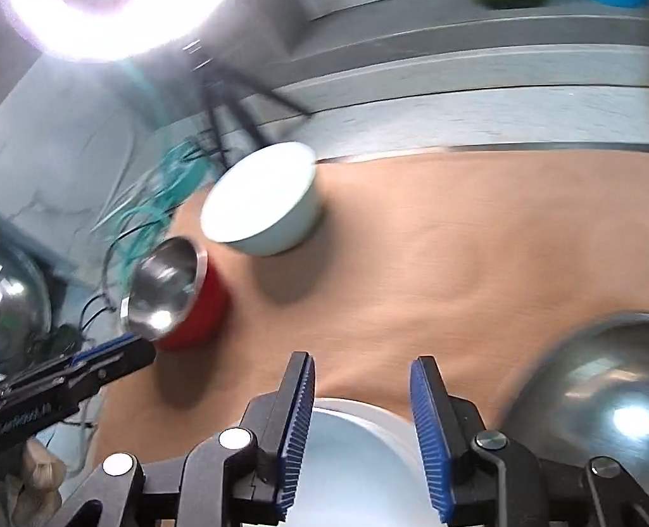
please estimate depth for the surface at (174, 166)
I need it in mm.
approx. 563 mm
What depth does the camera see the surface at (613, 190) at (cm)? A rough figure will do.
approx. 23 cm
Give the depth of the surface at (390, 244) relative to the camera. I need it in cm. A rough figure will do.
approx. 30 cm
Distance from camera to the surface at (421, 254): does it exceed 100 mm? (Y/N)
Y
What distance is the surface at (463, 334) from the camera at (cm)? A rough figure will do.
approx. 24 cm
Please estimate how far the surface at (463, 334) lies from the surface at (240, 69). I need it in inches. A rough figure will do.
approx. 17 in
